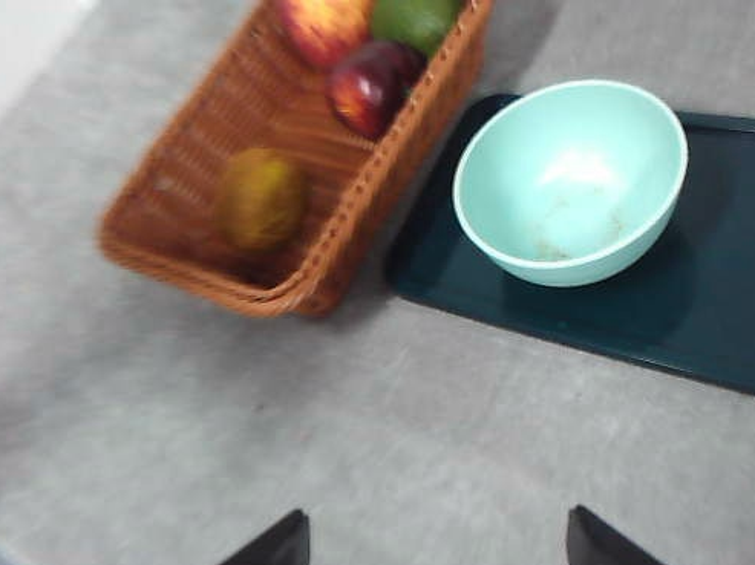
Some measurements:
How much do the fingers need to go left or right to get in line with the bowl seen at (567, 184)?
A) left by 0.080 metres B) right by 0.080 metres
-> B
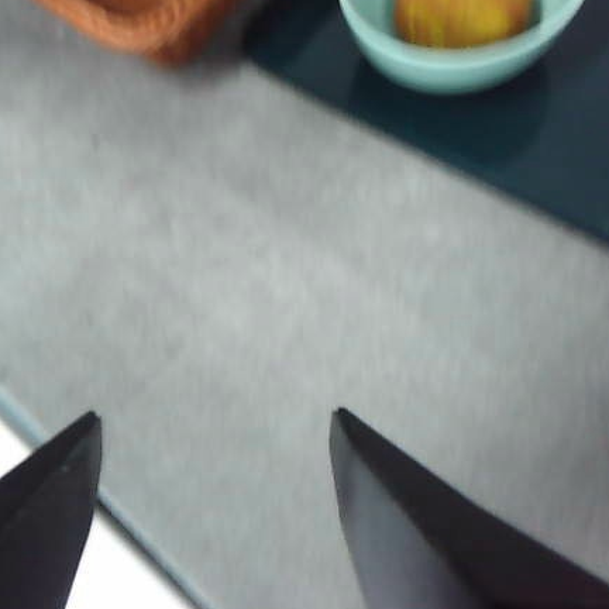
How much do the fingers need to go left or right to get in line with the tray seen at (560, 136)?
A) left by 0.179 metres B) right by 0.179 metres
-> B
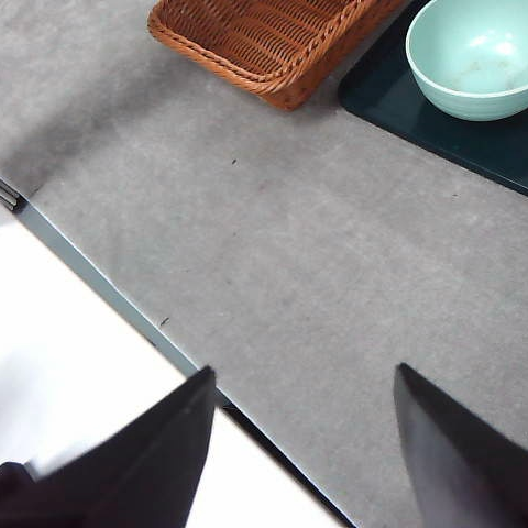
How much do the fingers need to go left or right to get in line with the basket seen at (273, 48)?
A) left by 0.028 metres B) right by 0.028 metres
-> A
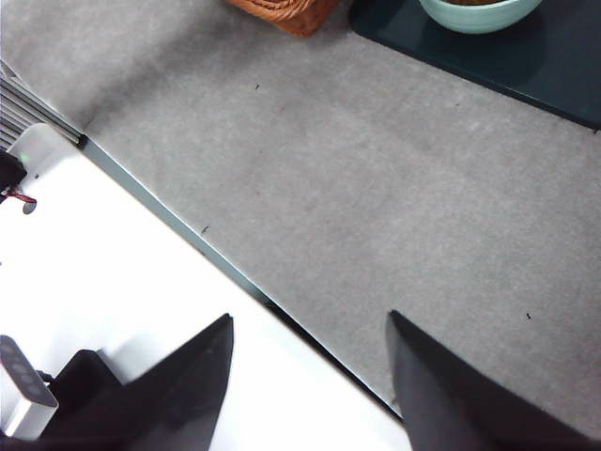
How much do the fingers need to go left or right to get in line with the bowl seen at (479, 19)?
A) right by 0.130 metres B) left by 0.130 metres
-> A
